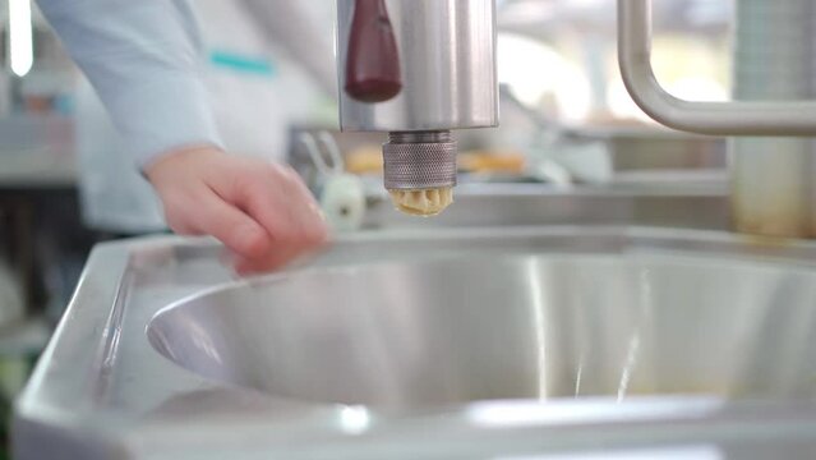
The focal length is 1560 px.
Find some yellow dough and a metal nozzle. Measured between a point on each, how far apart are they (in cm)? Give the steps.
Yellow dough: at (423, 201), depth: about 94.1 cm
Metal nozzle: at (419, 160), depth: about 89.6 cm
Gap across the image: about 2.3 cm
Depth gap = 94.1 - 89.6 = 4.5 cm
Distance = sqrt(gap across the image^2 + depth gap^2) = sqrt(2.3^2 + 4.5^2) = 5.1 cm
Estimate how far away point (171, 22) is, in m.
1.219
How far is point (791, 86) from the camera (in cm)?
125.9
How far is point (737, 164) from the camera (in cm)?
131.0
